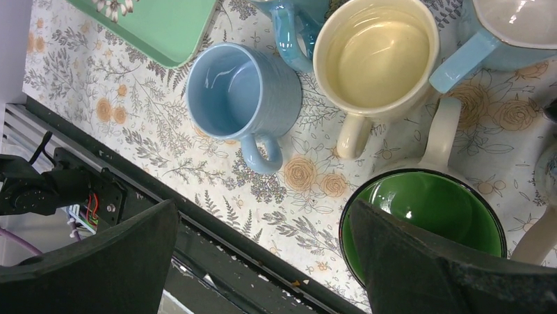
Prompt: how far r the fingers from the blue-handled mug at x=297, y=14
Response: 176 millimeters

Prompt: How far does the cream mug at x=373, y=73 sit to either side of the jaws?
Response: right by 110 millimeters

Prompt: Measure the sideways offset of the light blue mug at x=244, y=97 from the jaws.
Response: left by 25 millimeters

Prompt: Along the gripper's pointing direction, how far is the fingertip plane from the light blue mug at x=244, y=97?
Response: 220 millimeters

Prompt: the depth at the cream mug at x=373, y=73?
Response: 302 millimeters

